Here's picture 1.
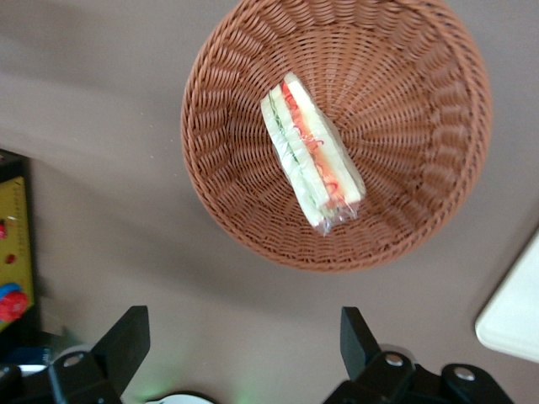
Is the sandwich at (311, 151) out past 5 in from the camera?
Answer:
yep
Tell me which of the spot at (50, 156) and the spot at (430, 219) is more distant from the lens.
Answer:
spot at (50, 156)
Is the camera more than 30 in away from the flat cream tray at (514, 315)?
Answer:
nope
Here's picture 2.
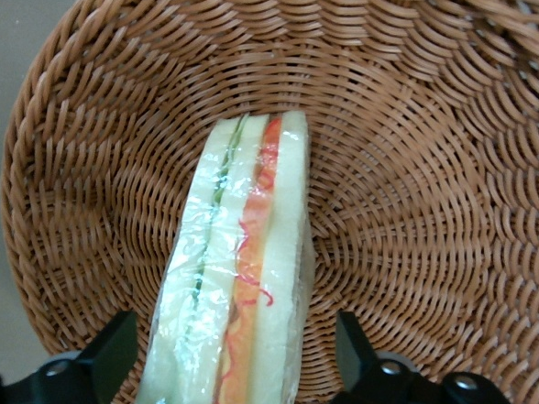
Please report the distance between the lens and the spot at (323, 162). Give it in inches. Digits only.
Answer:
7.4
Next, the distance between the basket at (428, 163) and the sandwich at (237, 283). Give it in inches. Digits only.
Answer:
4.5
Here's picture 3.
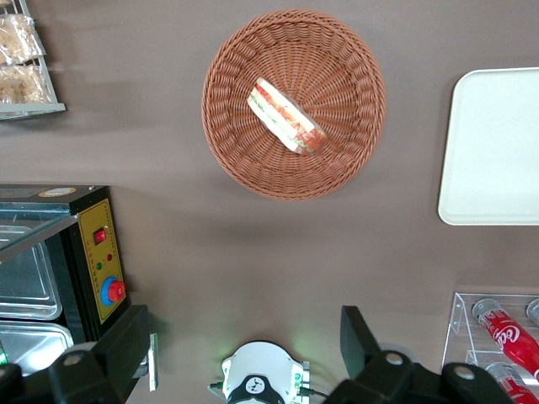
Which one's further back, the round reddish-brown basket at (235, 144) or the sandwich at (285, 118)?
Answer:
round reddish-brown basket
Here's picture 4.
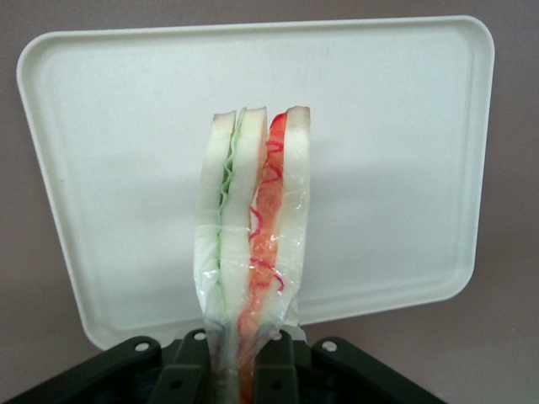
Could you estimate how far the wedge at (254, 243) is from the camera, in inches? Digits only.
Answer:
4.7
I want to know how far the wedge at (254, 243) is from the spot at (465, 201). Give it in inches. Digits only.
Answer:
10.9
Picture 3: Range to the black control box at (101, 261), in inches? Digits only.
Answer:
24.9
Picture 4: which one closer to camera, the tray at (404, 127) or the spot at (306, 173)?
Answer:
spot at (306, 173)
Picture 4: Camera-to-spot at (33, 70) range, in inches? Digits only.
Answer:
9.1
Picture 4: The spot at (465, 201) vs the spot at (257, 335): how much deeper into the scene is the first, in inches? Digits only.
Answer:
8.0
